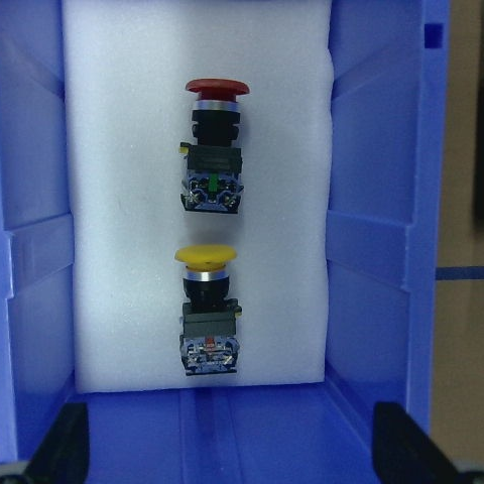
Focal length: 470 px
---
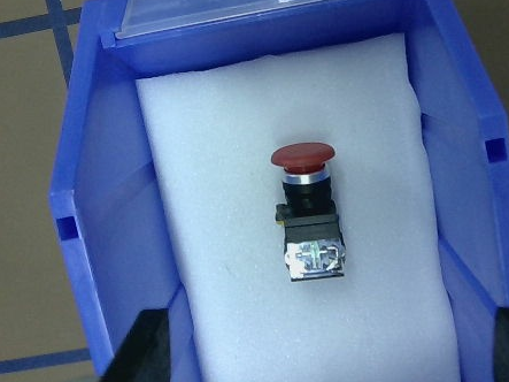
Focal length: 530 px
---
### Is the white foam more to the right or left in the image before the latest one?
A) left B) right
A

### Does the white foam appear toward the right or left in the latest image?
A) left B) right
B

